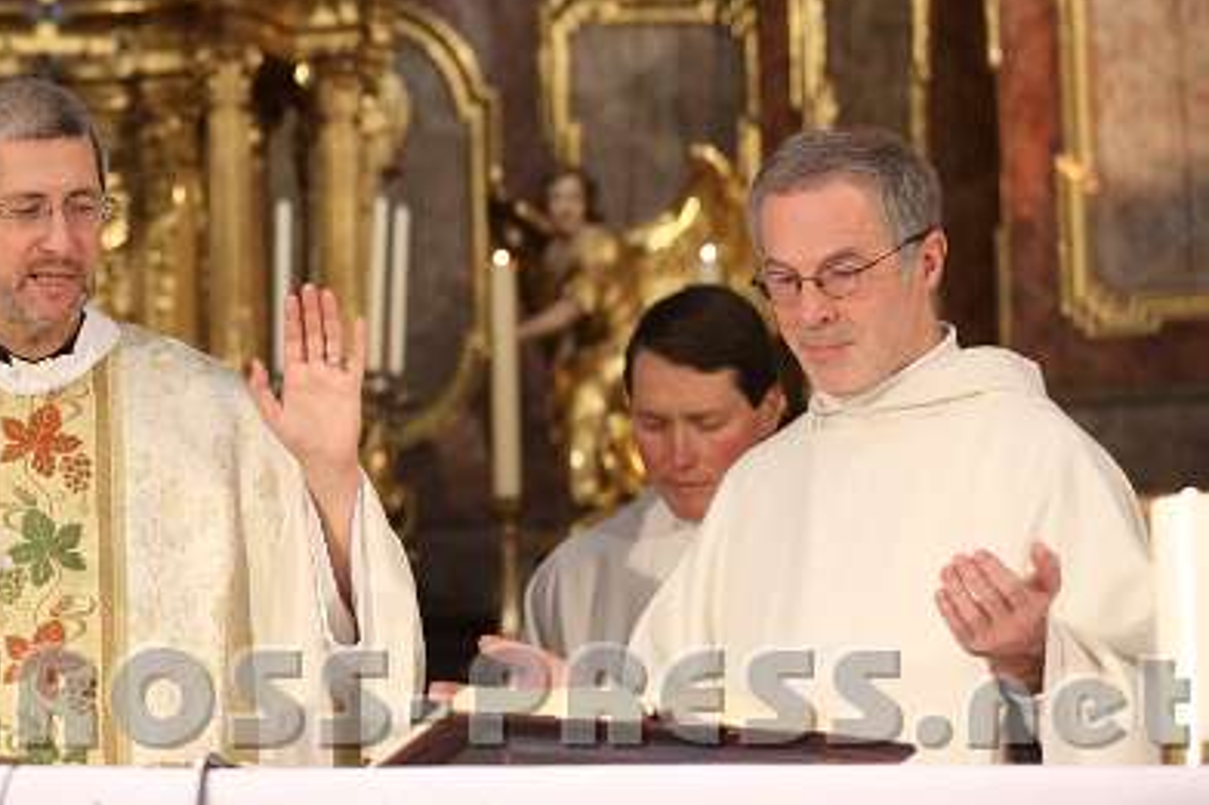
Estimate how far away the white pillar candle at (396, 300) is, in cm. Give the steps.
Edges: (402, 201), (394, 377)
Real size ≈ 38.5 cm
Apparent size = √((402 - 394)² + (377 - 201)²) = 176 px
Focal length ≈ 7230 px
Distance from the camera = focal length × real size / apparent size = 7230 × 38.5 / 176 = 1581.6 cm
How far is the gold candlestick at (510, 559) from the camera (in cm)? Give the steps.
Edges: (510, 500), (510, 634)
Real size ≈ 28.5 cm
Apparent size = 634 - 500 = 134 px
Distance from the camera = focal length × real size / apparent size = 7230 × 28.5 / 134 = 1537.7 cm
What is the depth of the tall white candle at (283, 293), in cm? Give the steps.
Edges: (278, 197), (278, 369)
Real size ≈ 38.4 cm
Apparent size = 369 - 197 = 172 px
Distance from the camera = focal length × real size / apparent size = 7230 × 38.4 / 172 = 1614.1 cm
